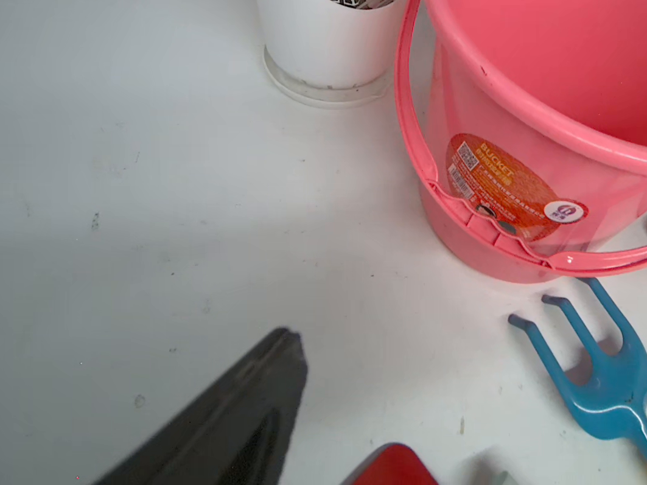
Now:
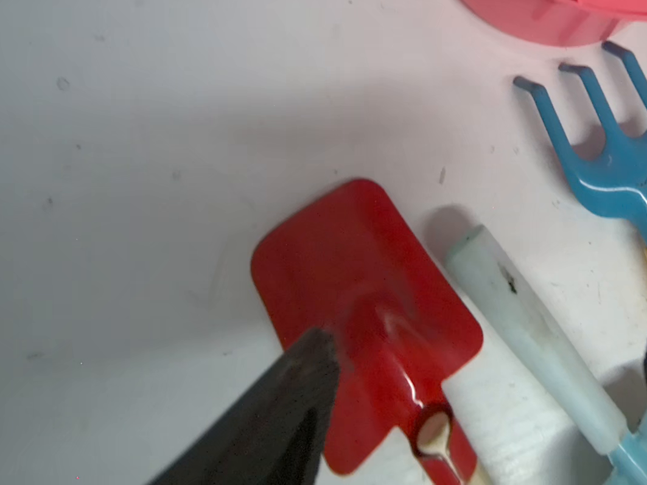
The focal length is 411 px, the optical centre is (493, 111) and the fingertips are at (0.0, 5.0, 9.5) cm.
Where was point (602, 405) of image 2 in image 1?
out of view
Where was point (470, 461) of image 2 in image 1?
out of view
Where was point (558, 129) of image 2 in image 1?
[551, 358]
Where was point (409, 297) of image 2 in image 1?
out of view
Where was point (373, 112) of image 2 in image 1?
[396, 374]
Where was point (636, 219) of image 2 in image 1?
[633, 436]
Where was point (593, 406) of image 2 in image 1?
out of view
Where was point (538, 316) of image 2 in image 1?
out of view
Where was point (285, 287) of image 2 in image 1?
out of view
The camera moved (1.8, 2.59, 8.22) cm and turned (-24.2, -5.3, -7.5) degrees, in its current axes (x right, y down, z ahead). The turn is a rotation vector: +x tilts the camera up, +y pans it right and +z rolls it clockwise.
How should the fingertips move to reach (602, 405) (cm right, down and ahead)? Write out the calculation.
Match in image 1: out of view, so can't triangulate
Depth by eye ≈ 17.7 cm
Right of the camera ≈ 4.7 cm
Down from the camera ≈ 11.9 cm
From the fingertips = (right, down, depth) − fingertips = (4.7, 11.9, 17.7) − (0.0, 5.0, 9.5) = (4.7, 6.9, 8.2) cm
Would closing now pinch that exact spot? no
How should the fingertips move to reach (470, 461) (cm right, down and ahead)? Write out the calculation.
Match in image 1: out of view, so can't triangulate
Depth by eye ≈ 15.8 cm
Right of the camera ≈ -0.9 cm
Down from the camera ≈ 12.6 cm
From the fingertips = (right, down, depth) − fingertips = (-0.9, 12.6, 15.8) − (0.0, 5.0, 9.5) = (-0.9, 7.6, 6.3) cm
Would closing now pinch that exact spot? no
